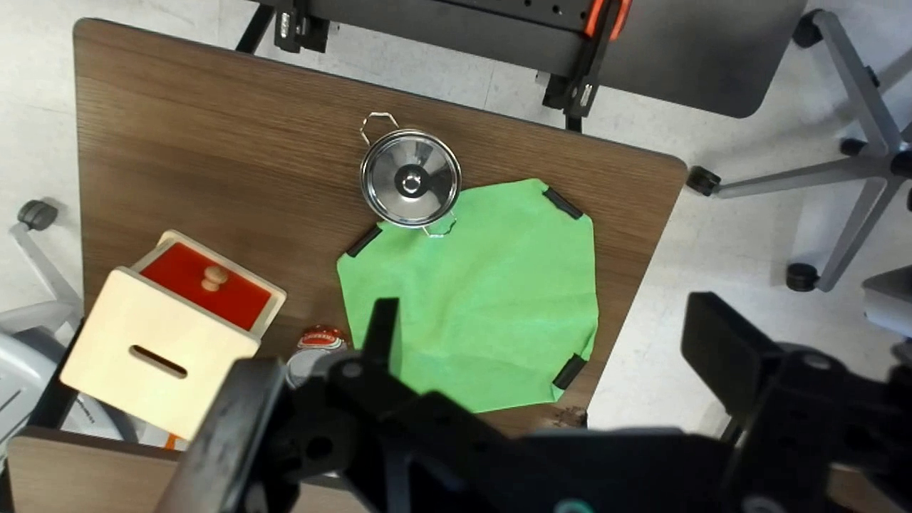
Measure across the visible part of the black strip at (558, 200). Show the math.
Actual size ~ 4.9 cm
Opposite edges: (546, 191), (579, 217)
Size in the image = sqrt((579 - 546)**2 + (217 - 191)**2) = 42 px
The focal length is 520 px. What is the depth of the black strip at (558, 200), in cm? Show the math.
Depth = focal length * actual size / size in the image = 520 * 4.9 / 42 = 60.7 cm
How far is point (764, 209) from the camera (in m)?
1.320
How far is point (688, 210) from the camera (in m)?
1.324
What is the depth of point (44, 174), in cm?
129.4
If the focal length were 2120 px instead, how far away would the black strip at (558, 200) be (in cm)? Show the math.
Depth = focal length * actual size / size in the image = 2120 * 4.9 / 42 = 247.3 cm
